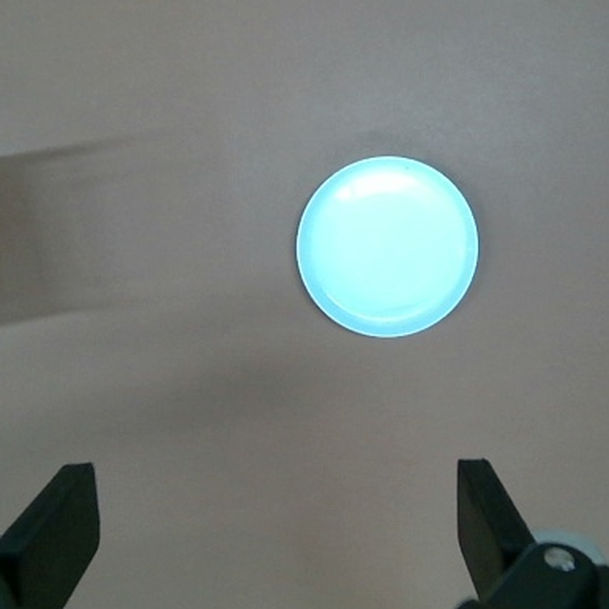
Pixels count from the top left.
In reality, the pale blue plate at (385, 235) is 7 in wide.
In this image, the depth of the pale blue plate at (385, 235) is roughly 25 in.
